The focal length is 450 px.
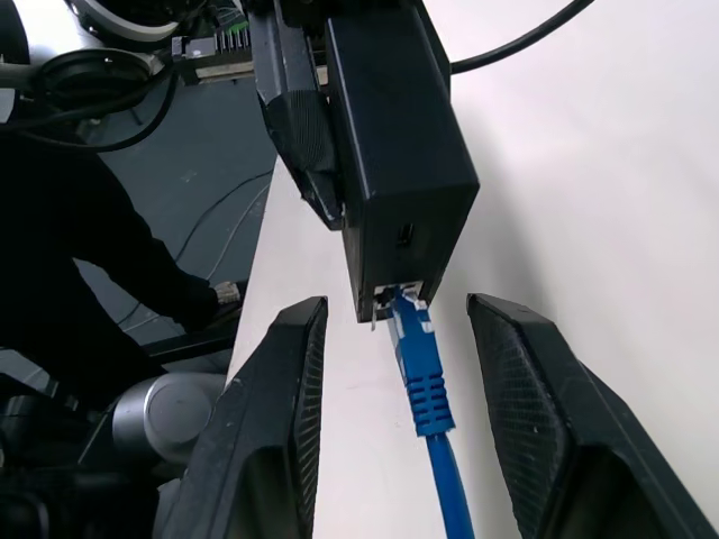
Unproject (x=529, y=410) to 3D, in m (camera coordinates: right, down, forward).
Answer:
(0.027, 0.022, 0.068)

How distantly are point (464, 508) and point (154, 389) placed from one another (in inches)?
15.50

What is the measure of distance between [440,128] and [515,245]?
0.594ft

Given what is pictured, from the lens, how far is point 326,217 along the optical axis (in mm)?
100

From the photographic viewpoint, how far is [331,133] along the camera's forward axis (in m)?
0.096

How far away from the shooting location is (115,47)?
0.234m

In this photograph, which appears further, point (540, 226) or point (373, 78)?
point (540, 226)

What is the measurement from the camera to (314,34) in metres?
0.103

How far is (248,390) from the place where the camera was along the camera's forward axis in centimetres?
6.5

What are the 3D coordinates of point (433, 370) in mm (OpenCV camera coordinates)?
(17, 22, 96)

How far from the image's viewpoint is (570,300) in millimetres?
221

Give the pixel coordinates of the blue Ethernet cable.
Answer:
(421, 375)

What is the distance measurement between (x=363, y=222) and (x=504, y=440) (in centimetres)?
4.7

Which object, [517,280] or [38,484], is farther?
[38,484]

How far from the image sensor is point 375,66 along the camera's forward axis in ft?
0.288

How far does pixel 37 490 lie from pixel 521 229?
0.381m

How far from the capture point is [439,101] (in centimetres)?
8.8

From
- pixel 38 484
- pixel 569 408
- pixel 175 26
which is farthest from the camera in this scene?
pixel 38 484
